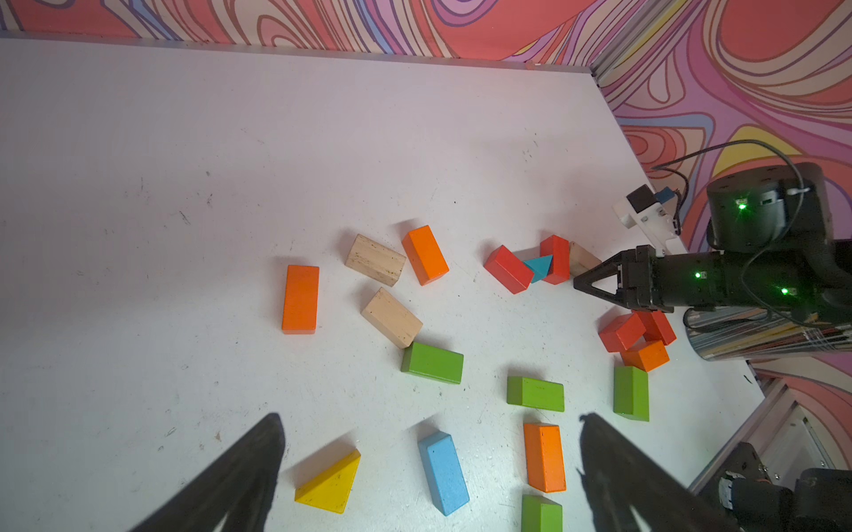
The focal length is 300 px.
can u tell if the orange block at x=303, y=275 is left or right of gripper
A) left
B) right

A

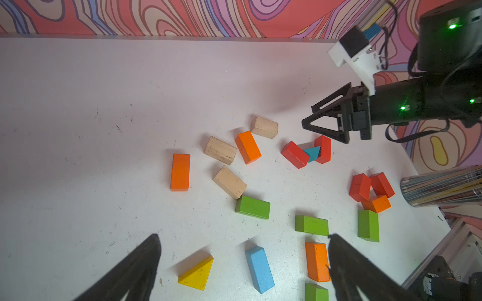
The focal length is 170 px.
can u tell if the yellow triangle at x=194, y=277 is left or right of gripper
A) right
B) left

B

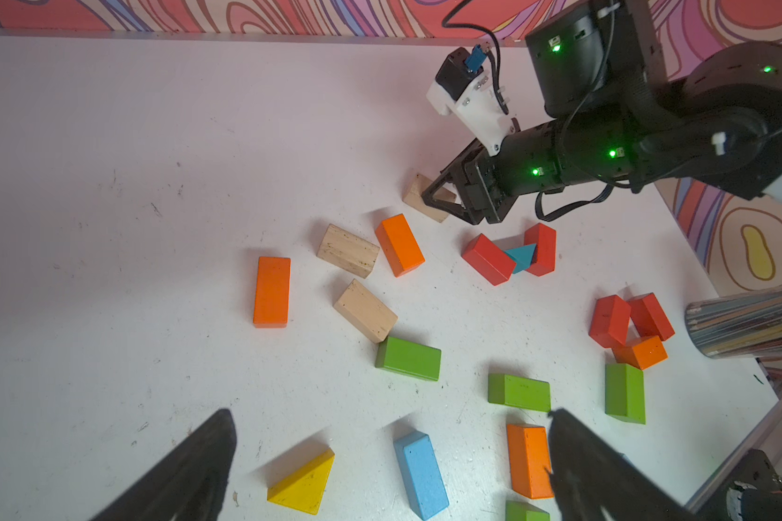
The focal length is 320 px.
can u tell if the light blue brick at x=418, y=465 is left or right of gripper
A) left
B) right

B

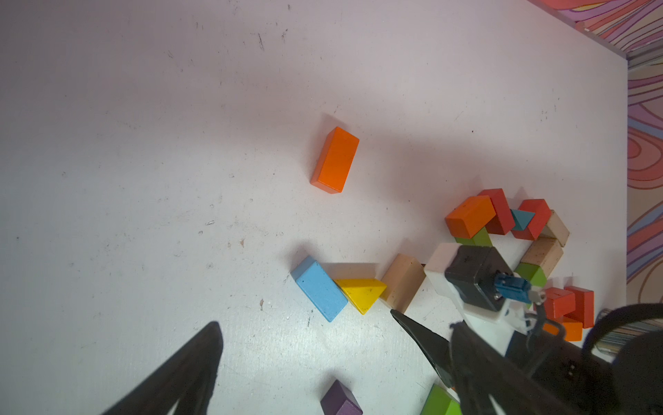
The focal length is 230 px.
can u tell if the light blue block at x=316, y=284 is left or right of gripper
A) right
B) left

B

